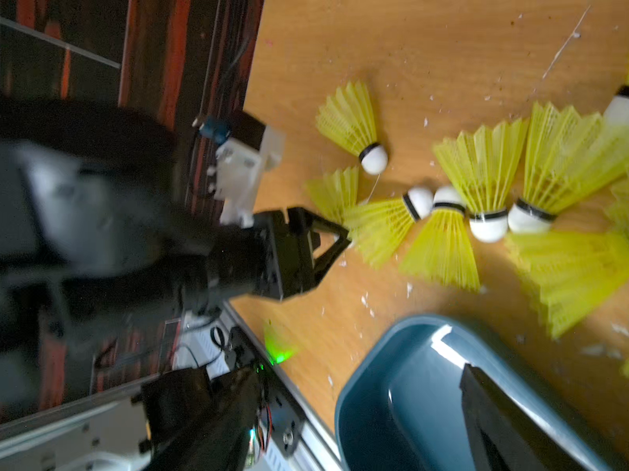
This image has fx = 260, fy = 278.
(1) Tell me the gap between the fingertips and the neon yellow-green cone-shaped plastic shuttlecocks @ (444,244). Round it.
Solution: 15 centimeters
